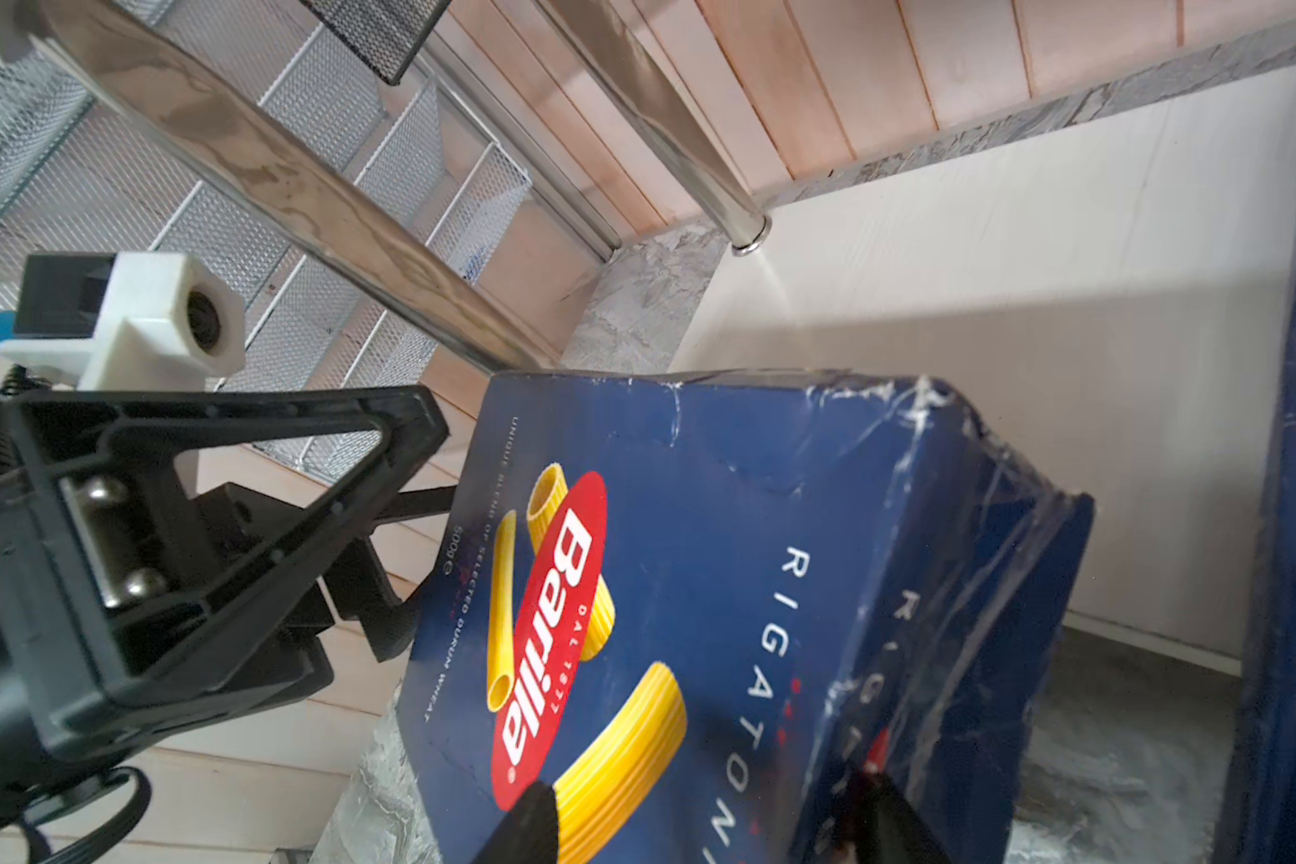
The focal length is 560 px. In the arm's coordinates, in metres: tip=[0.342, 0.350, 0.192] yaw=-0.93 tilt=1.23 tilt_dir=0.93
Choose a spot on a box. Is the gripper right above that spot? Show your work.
Box: pixel (694, 607)
Spot straight below the gripper: (688, 809)
Error right in the image ≈ 0.009 m
Error up in the image ≈ 0.028 m
Image right, in the arm's axes = (cos(yaw), sin(yaw)) = (cos(-0.93), sin(-0.93)) = (0.598, -0.802)
Image up, in the arm's axes = (-sin(yaw), cos(yaw)) = (0.802, 0.598)
Move = error right × image right + error up × image up = 0.009 × (0.598, -0.802) + 0.028 × (0.802, 0.598) = (0.028, 0.010) m
New position = tip + move = (0.342, 0.350) + (0.028, 0.010) = (0.370, 0.360) m
Length of the move = √(0.028² + 0.010²) = 0.030 m
Lined up (within 0.02 m)? 0.030 ≥ 0.02, so no
